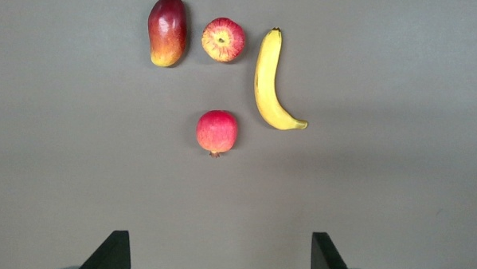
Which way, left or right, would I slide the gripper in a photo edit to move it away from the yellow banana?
left
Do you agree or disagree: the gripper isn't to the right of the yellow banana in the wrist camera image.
agree
